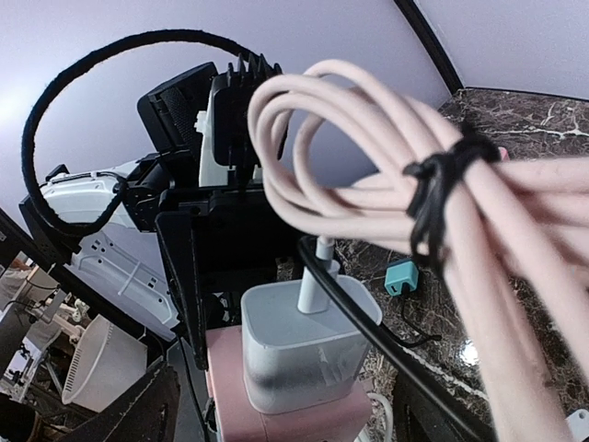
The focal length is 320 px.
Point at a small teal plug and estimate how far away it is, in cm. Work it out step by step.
Pixel: (401, 272)
Endpoints: (384, 282), (418, 271)
Size in pixels = sqrt((418 - 384)^2 + (282 - 271)^2) = 36 px
Physical size ≈ 4.8 cm
Distance from the camera = focal length * physical size / size in pixels = 320 * 4.8 / 36 = 42.7 cm
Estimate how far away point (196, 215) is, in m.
0.166
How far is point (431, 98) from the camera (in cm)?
69.3
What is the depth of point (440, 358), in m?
0.302
